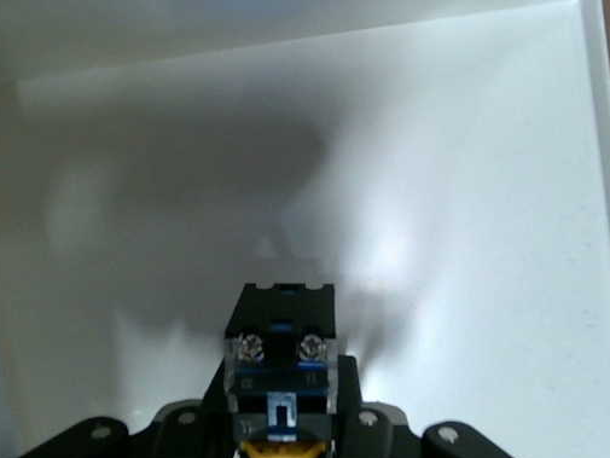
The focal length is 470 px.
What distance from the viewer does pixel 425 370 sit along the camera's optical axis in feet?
0.63

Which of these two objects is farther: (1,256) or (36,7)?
(1,256)

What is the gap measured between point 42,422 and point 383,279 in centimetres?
14.6

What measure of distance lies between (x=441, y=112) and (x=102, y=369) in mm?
170

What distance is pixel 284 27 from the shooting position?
0.17 m

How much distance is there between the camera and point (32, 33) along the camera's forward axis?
14.4 centimetres

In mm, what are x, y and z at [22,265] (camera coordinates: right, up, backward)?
(-110, -14, -185)

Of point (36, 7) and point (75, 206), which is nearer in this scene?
point (36, 7)

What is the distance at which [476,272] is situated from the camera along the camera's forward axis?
19.1 centimetres

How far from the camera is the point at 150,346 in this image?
18.9 cm

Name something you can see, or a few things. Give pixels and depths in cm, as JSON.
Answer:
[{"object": "red button", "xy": [280, 376], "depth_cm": 12.1}]

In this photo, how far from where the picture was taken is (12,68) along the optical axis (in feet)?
0.55

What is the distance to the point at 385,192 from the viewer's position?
0.19 meters

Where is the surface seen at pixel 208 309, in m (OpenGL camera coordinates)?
(-0.038, -0.032, -0.189)

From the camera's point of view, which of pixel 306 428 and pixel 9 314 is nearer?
pixel 306 428

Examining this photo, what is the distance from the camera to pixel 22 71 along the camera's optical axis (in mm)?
172

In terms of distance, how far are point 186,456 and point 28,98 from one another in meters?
0.15

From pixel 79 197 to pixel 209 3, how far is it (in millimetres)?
92
